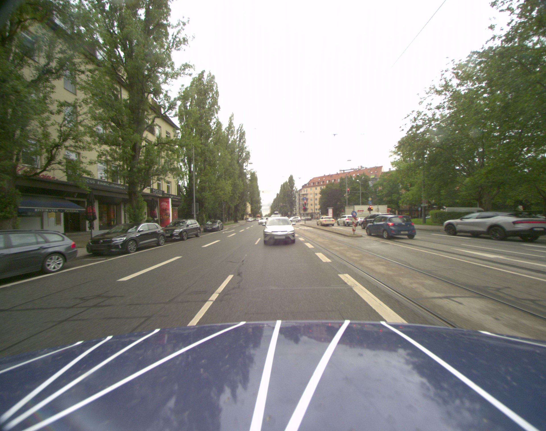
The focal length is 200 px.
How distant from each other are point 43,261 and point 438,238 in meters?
18.9

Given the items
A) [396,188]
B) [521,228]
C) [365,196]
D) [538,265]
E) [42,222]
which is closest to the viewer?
[538,265]

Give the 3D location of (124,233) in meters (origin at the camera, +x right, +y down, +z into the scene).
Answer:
(-8.34, 1.02, 11.72)

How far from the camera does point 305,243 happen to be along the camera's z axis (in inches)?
461

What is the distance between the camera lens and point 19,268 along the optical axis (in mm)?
5840

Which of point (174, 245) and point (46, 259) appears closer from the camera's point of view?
point (46, 259)

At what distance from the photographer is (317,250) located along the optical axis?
30.5 feet

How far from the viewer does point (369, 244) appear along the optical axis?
1055 cm

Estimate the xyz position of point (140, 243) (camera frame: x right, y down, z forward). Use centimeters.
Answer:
(-693, 147, 1087)

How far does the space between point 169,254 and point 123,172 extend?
995 cm

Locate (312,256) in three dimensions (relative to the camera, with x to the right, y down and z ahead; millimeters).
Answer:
(1579, 1644, 7991)

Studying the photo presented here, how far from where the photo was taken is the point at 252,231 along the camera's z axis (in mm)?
23988

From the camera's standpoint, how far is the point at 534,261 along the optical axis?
20.2 ft

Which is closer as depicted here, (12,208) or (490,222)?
(12,208)

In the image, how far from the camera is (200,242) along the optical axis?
48.0 ft

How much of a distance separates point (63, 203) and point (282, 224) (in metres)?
18.4

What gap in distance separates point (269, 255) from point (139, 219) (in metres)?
14.8

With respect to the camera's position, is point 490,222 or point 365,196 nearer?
point 490,222

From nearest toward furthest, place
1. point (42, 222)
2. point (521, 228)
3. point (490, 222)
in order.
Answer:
point (521, 228) < point (490, 222) < point (42, 222)

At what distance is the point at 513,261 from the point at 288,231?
28.7 feet

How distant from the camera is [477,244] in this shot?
32.2ft

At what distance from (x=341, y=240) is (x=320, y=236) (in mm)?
3096

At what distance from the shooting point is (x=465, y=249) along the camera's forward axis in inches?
330
